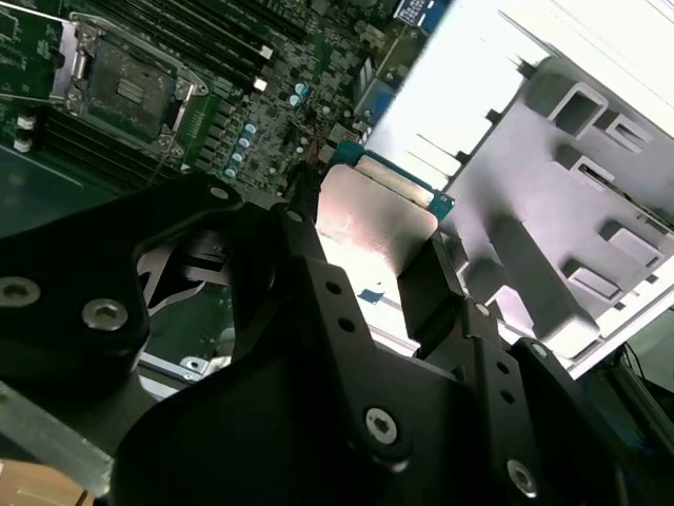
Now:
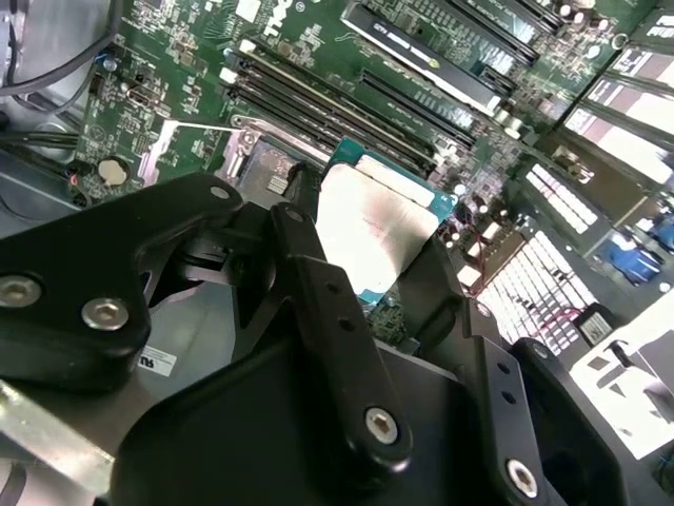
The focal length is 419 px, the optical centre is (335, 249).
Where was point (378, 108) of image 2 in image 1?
[210, 3]
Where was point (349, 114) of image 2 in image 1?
[184, 11]
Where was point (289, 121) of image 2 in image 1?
[125, 19]
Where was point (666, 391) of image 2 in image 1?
hidden
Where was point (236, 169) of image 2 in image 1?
[81, 70]
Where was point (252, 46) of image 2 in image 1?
out of view
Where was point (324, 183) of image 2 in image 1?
moved
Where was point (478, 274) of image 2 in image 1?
hidden
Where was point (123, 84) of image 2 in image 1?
out of view
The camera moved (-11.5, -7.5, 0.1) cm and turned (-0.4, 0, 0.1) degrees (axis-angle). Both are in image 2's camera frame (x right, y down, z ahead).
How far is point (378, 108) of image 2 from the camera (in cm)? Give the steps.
Same point in image 1: (210, 3)
Lens distortion: small
Corrected for the turn = (210, 3) rotated by (0.4, 0, -0.1) degrees = (209, -1)
Disparity in x = 209 - 378 = -169 px
Pixels from centre = 209 - 335 = -126 px
Depth = (focal length * move right - pixels from centre * move ahead) / disparity = (419 * (-11.5) - (-126) * 0.1) / (-169) = (-4818.5 - (-12.6)) / (-169) = -4805.9 / (-169) = 28.4 cm
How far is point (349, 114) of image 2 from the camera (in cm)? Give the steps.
Same point in image 1: (184, 11)
Lens distortion: small
Corrected for the turn = (184, 11) rotated by (0.4, 0, -0.1) degrees = (183, 7)
Disparity in x = 183 - 349 = -166 px
Pixels from centre = 183 - 335 = -152 px
Depth = (focal length * move right - pixels from centre * move ahead) / disparity = (419 * (-11.5) - (-152) * 0.1) / (-166) = (-4818.5 - (-15.2)) / (-166) = -4803.3 / (-166) = 28.9 cm
